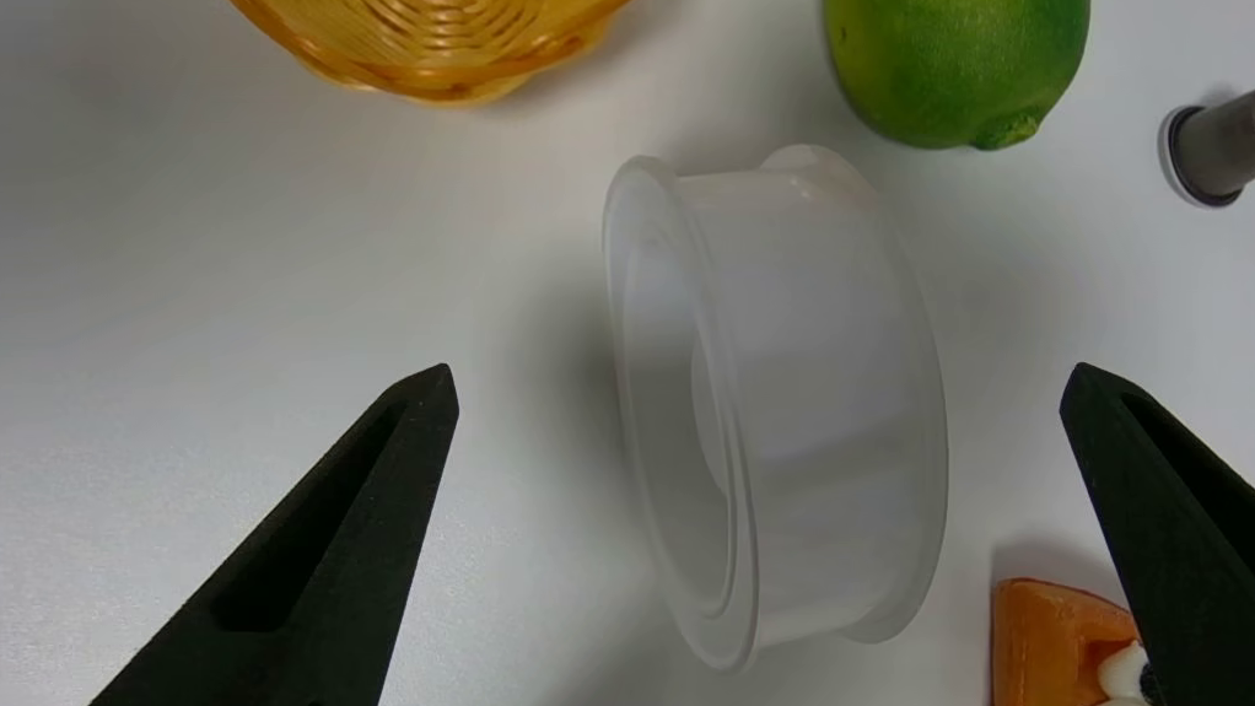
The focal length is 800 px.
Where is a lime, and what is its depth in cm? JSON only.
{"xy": [959, 52], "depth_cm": 19.0}
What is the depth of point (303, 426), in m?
0.201
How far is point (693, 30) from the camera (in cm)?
23.0
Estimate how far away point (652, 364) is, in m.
0.196
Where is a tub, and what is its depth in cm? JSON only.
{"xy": [774, 407], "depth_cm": 12.4}
